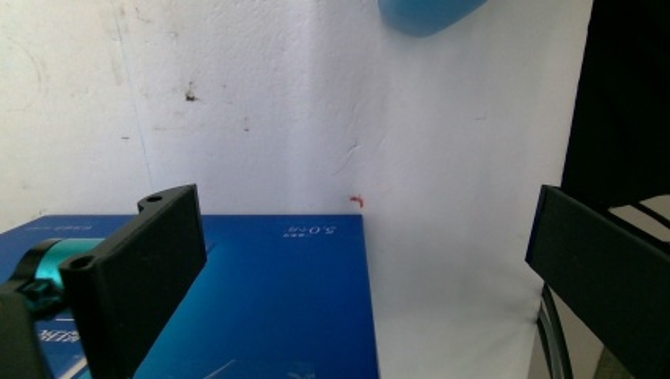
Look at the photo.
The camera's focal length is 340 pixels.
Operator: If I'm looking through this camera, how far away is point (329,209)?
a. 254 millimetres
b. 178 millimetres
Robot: a
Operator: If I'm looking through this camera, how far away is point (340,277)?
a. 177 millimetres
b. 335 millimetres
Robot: a
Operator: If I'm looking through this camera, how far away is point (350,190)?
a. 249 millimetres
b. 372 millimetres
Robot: a
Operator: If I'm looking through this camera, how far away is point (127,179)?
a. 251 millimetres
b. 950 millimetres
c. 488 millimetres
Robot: a
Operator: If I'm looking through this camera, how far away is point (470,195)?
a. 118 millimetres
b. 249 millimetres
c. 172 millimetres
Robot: b
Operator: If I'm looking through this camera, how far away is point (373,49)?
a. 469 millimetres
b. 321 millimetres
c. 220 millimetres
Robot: c
